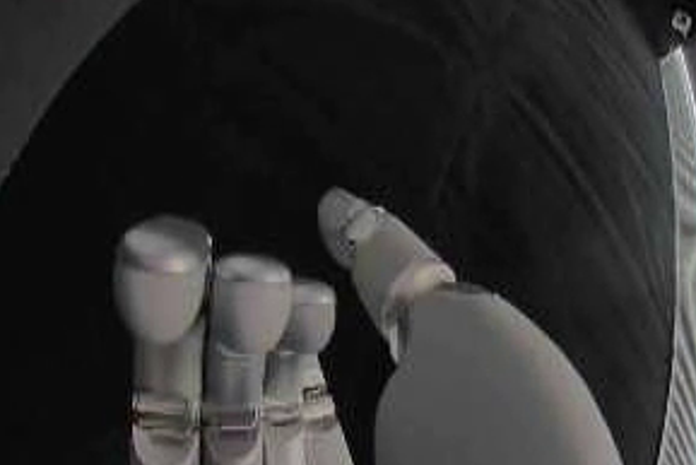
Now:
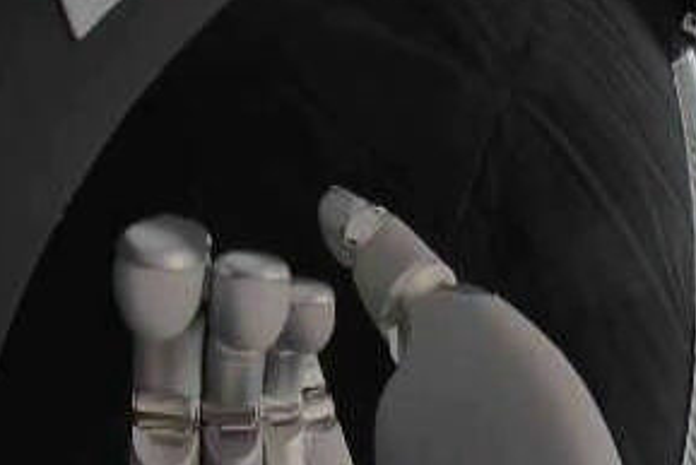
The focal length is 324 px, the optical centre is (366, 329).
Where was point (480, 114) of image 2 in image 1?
[461, 97]
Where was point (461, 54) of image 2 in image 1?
[443, 36]
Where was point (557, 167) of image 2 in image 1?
[539, 155]
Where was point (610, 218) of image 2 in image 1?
[592, 209]
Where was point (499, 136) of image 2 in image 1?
[480, 120]
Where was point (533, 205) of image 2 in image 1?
[513, 192]
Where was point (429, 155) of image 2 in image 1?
[407, 135]
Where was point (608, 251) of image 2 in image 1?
[589, 242]
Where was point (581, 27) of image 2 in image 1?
[569, 19]
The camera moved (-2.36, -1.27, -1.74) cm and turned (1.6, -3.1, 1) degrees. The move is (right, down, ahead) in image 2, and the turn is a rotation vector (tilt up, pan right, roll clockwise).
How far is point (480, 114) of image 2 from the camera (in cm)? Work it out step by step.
Match in image 1: (461, 97)
Lens distortion: too large to triangulate
Estimated depth ≈ 78.6 cm
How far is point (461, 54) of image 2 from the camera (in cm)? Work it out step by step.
Match in image 1: (443, 36)
Lens distortion: too large to triangulate
Estimated depth ≈ 76.7 cm
